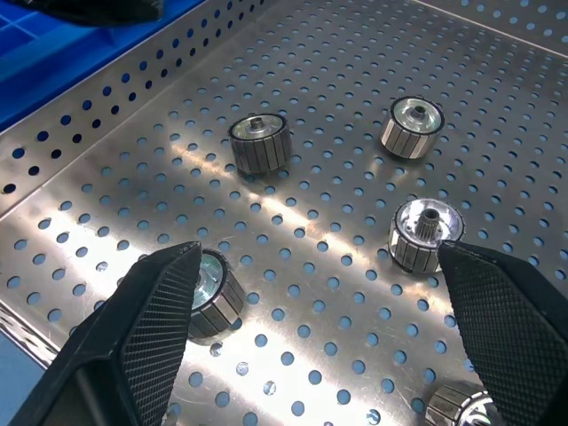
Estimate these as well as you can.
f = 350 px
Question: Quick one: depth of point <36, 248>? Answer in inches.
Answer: 8.0 in from the camera.

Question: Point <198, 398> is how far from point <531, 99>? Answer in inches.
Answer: ~13.4 in

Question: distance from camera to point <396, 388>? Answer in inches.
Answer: About 6.8 in.

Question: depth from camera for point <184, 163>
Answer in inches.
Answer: About 9.5 in from the camera.

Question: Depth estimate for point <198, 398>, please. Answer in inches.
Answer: Point <198, 398> sits about 6.5 in away.

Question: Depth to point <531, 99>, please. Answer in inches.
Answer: Estimated at 11.7 in.

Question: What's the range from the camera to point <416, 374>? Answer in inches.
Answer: Roughly 7.0 in from the viewpoint.

